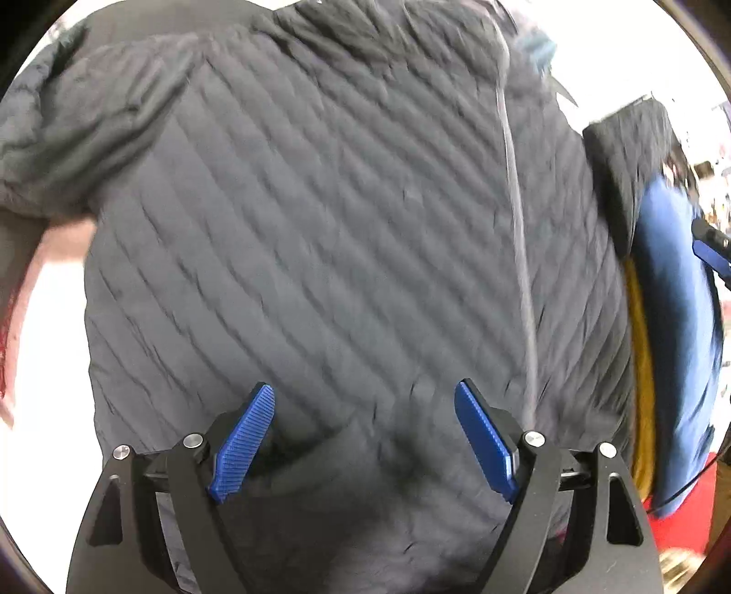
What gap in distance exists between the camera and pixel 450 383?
16.1 cm

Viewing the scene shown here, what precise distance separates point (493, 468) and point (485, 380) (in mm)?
106

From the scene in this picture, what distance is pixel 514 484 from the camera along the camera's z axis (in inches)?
2.14

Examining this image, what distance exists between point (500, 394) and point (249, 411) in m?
0.16

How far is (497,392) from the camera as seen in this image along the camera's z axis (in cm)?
16.7

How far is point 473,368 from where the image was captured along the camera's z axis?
0.538 ft

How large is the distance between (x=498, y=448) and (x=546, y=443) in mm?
15

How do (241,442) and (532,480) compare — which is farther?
(241,442)

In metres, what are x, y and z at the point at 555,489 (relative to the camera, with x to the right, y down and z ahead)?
(0.047, 0.045, 0.045)

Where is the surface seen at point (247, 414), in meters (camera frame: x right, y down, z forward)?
(-0.042, 0.039, 0.089)

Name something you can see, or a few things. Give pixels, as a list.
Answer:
- jacket (347, 256)

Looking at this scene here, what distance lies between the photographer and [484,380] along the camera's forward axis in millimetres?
165

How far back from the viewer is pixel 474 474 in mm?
162

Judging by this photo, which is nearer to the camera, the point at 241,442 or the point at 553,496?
the point at 553,496

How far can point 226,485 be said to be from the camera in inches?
2.42

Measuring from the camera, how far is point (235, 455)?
0.07m
